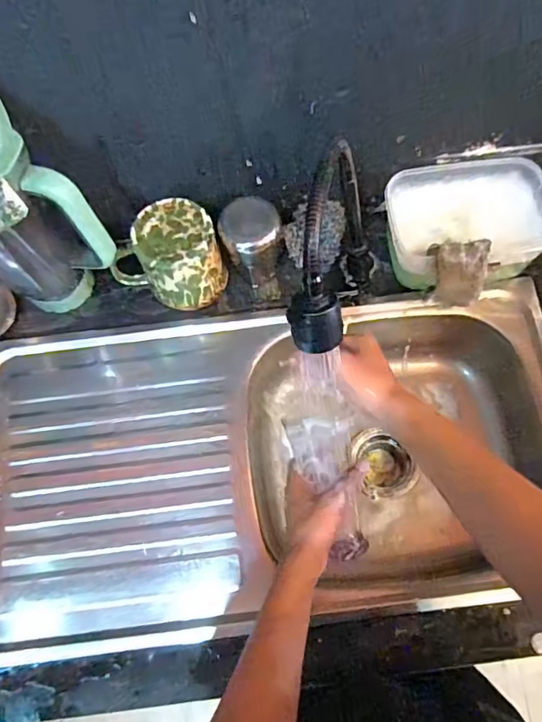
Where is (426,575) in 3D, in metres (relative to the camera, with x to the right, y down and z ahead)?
(0.214, 0.296, 0.651)

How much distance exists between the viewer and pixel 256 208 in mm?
633

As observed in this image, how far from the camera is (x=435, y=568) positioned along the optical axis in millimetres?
650

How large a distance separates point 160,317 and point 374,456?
0.381 meters

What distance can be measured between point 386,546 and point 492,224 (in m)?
0.450

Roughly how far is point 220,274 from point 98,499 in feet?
1.079

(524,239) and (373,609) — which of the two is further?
(524,239)

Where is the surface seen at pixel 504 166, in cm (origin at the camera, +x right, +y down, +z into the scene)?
(30.3, -24.9, 66.6)

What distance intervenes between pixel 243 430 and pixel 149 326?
0.233m

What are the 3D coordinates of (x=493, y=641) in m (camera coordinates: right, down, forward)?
(0.235, 0.297, 0.489)

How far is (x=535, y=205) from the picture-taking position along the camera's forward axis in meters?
0.637

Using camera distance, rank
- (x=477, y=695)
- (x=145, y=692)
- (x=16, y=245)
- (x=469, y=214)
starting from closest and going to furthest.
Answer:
(x=477, y=695) < (x=145, y=692) < (x=16, y=245) < (x=469, y=214)

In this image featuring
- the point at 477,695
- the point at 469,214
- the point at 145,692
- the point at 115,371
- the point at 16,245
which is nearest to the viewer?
the point at 477,695

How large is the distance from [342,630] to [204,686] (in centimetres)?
16.4

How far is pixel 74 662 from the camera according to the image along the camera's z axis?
0.532 m

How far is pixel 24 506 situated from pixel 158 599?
0.203 m

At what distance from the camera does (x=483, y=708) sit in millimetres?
436

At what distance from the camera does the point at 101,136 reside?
94.0cm

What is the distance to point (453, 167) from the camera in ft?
2.211

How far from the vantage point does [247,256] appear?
65.5 cm

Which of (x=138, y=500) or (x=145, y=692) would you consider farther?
(x=138, y=500)

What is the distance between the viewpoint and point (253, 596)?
1.792 ft

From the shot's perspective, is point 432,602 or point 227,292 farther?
point 227,292
